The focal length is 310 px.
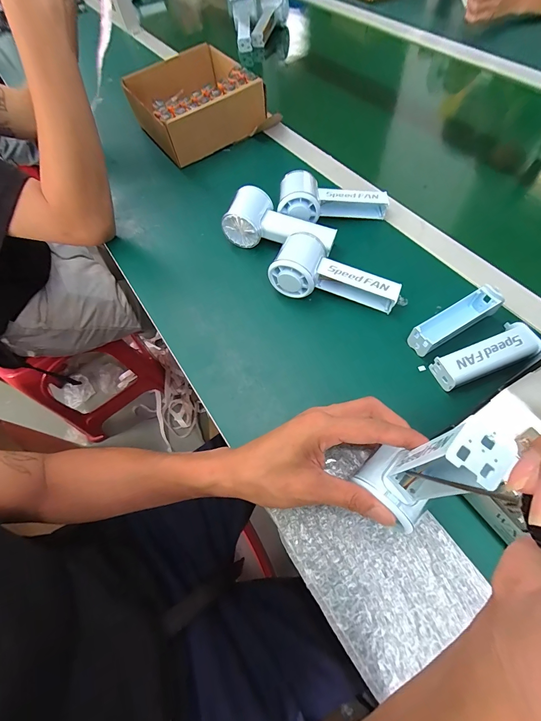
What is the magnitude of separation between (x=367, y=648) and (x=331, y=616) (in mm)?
31

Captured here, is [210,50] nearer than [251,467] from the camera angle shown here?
No

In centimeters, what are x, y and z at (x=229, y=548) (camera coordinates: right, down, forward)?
(-6.4, 29.0, 48.5)

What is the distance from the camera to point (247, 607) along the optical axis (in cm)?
46.3

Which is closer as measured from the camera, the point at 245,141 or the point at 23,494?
the point at 23,494

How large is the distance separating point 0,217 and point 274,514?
1.601 feet

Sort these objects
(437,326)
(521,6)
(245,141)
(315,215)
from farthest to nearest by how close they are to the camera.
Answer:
(521,6)
(245,141)
(315,215)
(437,326)

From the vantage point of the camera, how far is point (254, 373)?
359 millimetres

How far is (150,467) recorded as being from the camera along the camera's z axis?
0.299m

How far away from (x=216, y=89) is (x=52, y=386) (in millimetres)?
1105

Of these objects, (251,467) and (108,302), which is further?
(108,302)

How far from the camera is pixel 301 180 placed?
1.482 ft

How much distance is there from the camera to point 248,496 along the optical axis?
25.3 centimetres

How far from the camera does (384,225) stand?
0.446 metres

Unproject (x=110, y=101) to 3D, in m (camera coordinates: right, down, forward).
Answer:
(-0.337, -0.548, 0.666)

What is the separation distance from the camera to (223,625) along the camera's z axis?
1.488ft

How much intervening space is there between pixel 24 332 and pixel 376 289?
0.669 metres

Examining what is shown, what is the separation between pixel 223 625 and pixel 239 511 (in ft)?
0.492

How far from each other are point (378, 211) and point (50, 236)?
1.479 feet

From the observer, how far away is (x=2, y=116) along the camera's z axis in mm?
544

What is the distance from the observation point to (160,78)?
0.588m

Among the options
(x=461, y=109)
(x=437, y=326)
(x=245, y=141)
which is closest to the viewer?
(x=437, y=326)

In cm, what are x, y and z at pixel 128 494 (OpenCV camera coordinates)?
(-13.5, 12.8, 29.9)
